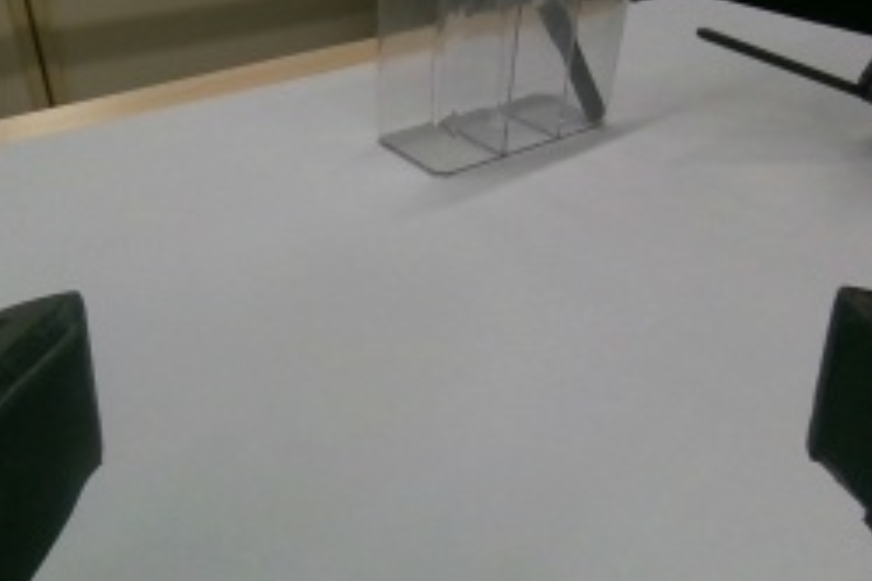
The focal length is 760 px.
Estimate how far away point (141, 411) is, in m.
0.241
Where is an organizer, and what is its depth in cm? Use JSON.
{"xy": [499, 26], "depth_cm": 35.2}
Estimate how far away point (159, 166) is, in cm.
38.7
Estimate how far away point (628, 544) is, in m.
0.201
